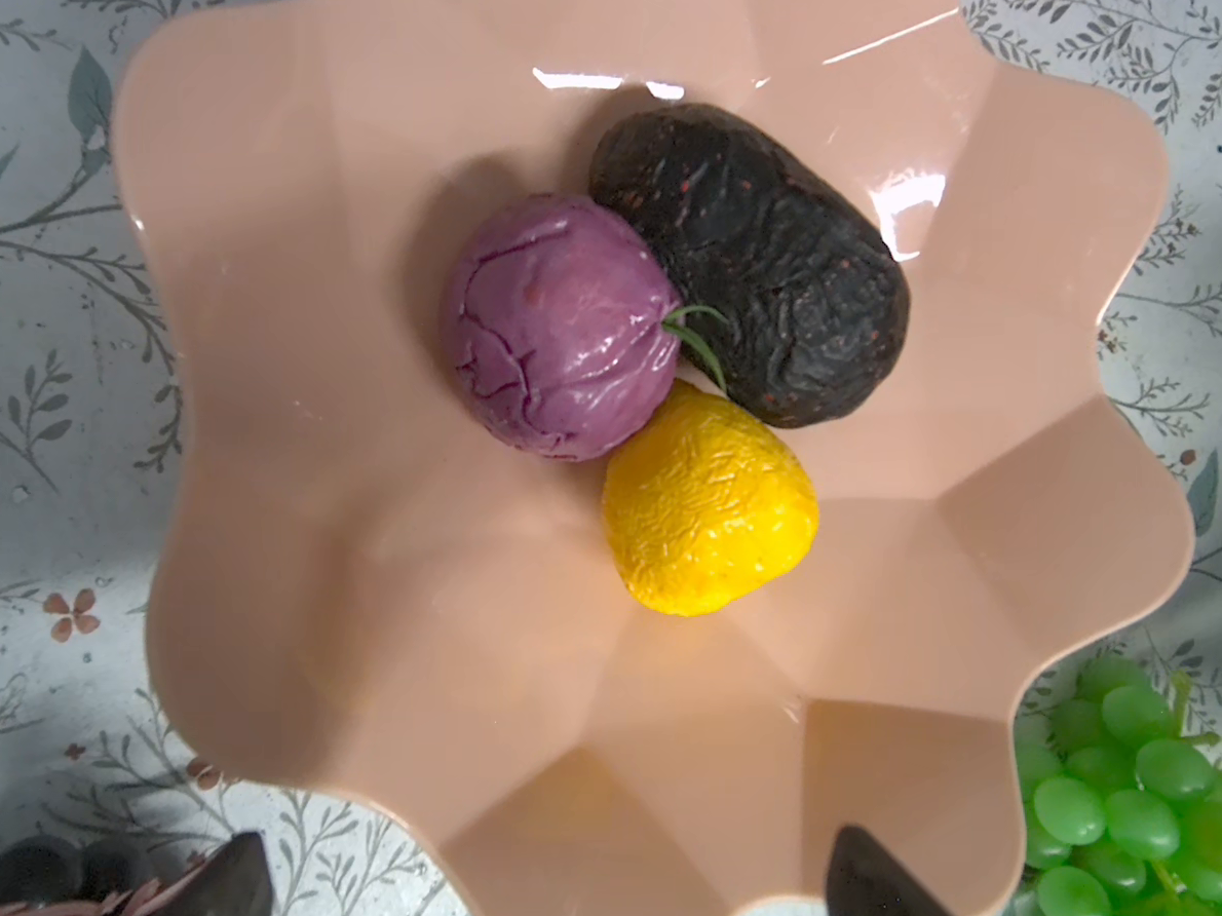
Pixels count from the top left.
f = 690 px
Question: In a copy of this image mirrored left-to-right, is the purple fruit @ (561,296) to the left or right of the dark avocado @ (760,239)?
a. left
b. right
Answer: b

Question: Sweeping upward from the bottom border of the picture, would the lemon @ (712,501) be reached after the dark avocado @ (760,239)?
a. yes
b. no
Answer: b

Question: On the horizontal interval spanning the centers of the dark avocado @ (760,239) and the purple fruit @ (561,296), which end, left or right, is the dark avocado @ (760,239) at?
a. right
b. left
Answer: a

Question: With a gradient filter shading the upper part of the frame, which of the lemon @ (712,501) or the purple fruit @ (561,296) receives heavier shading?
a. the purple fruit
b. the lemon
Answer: a

